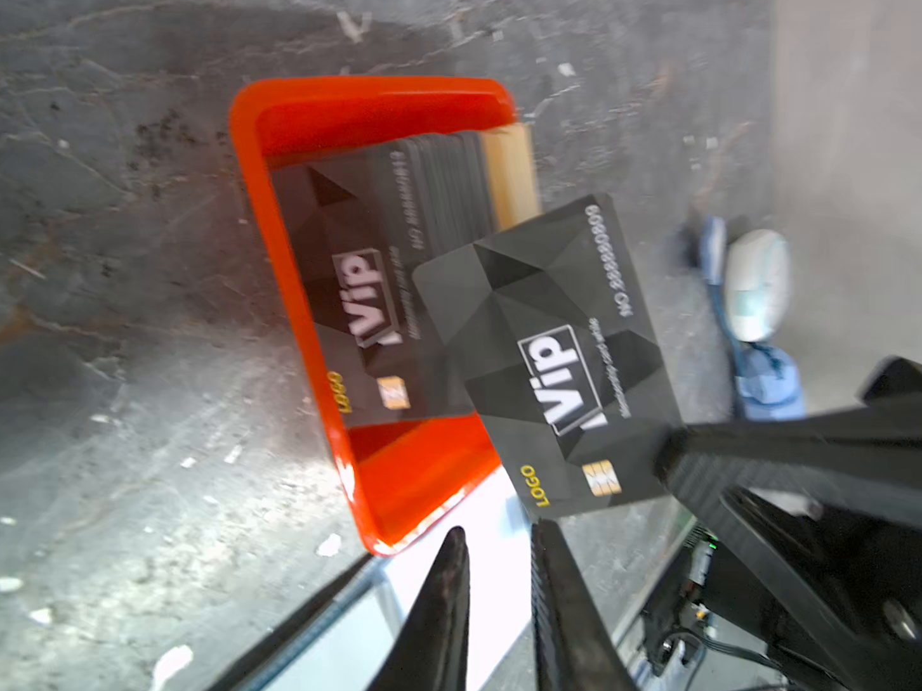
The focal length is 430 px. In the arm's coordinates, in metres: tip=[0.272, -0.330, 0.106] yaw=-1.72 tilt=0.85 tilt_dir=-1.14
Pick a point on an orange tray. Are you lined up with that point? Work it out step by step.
Orange tray: at (410, 468)
Spot straight below the gripper: (329, 447)
Gap right in the image ~ 0.022 m
Gap up in the image ~ -0.008 m
Image right, in the arm's axes = (cos(yaw), sin(yaw)) = (cos(-1.72), sin(-1.72)) = (-0.149, -0.989)
Image up, in the arm's axes = (-sin(yaw), cos(yaw)) = (0.989, -0.149)
Move = gap right * image right + gap up * image up = 0.022 * (-0.149, -0.989) + (-0.008) * (0.989, -0.149) = (-0.011, -0.021) m
New position = tip + move = (0.272, -0.330) + (-0.011, -0.021) = (0.261, -0.351) m
Length of the move = sqrt((-0.011)**2 + (-0.021)**2) = 0.024 m
Lined up (within 0.02 m)? 0.024 >= 0.02, so no
